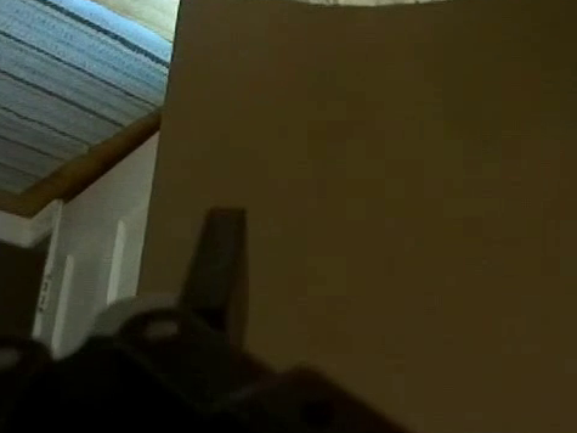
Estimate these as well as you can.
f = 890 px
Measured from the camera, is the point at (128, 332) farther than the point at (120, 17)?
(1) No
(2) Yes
1
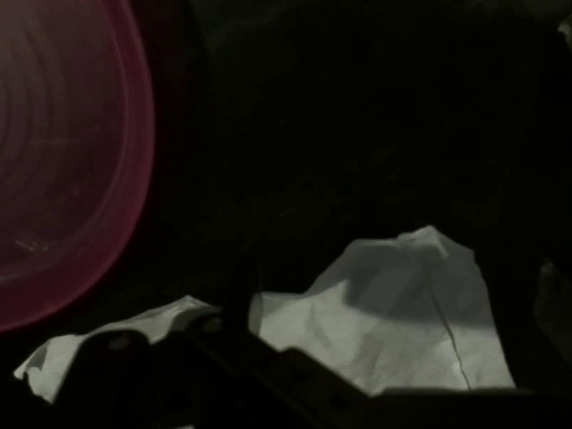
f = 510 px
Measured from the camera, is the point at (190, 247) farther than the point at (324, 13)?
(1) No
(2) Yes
2
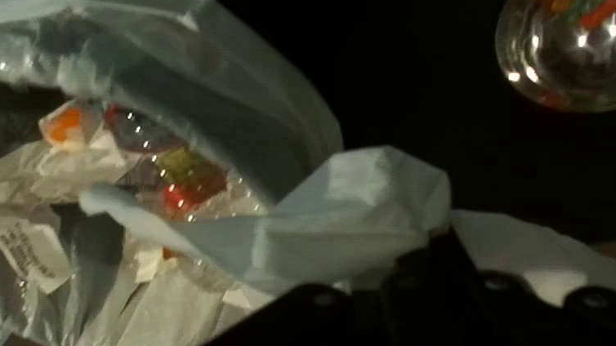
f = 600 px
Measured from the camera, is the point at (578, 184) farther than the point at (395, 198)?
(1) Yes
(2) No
1
